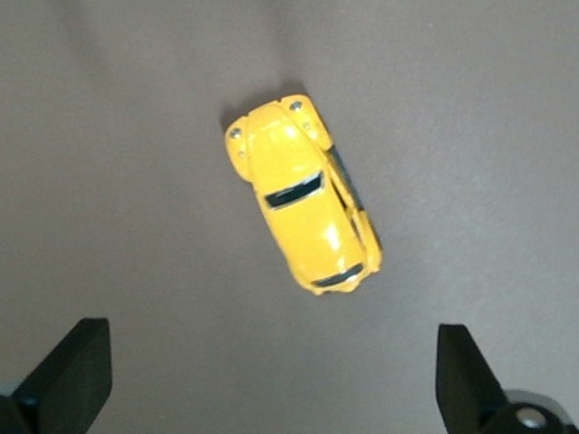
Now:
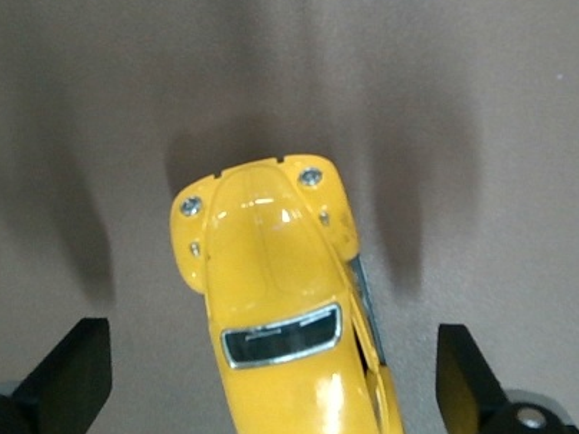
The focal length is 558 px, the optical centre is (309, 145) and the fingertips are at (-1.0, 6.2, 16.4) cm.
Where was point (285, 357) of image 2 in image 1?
[297, 200]
